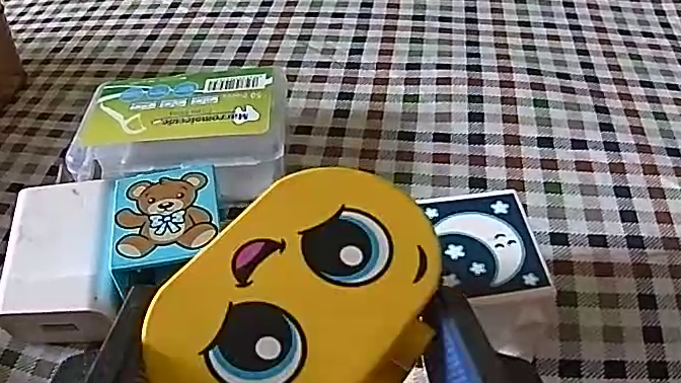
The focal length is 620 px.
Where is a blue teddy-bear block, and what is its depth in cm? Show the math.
Location: (164, 213)
Endpoints: (107, 238), (218, 220)
Span in pixels = √((218 - 107)² + (238 - 220)²) = 112 px
Actual span ≈ 3.2 cm
Depth = focal length × actual span / span in pixels = 620 × 3.2 / 112 = 17.7 cm
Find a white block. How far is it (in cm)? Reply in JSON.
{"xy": [52, 286], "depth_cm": 16.4}
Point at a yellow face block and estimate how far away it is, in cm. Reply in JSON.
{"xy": [266, 340], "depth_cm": 9.9}
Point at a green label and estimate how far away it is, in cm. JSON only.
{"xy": [215, 103], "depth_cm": 22.1}
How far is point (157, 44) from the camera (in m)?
0.32
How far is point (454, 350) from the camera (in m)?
0.10
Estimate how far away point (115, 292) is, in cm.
16.6
